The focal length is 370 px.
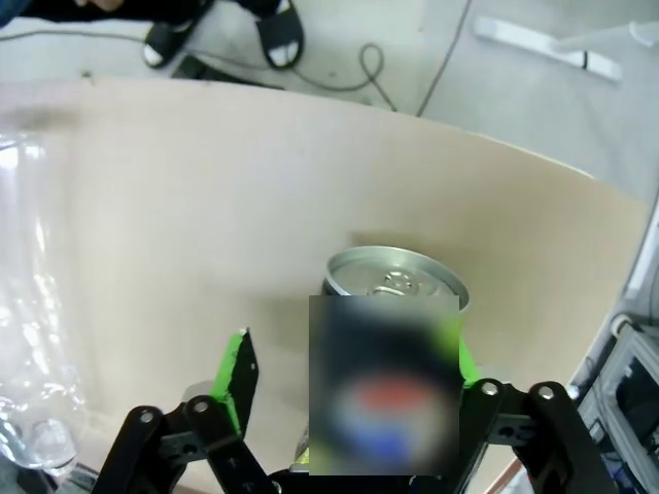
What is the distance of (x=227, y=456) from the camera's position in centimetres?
8.1

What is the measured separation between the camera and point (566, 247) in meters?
0.14

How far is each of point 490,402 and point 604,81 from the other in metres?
1.10

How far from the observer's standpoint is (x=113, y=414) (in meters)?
0.22

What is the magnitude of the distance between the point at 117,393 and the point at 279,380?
0.12 meters

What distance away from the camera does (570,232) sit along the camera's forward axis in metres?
0.14

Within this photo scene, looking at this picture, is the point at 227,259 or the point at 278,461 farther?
the point at 278,461

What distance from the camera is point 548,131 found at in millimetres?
840

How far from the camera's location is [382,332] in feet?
0.31

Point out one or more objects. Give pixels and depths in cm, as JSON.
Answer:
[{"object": "dark can", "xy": [396, 272], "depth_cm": 14.6}]

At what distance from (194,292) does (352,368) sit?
107mm

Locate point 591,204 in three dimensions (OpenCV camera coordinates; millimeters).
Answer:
(113, -22, 134)

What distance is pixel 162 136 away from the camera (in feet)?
0.47

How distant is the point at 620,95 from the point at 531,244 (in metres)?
1.05

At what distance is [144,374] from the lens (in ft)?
0.65

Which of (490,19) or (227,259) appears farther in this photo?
(490,19)

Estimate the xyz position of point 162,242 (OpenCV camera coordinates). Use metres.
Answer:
(-0.077, -0.006, 0.162)
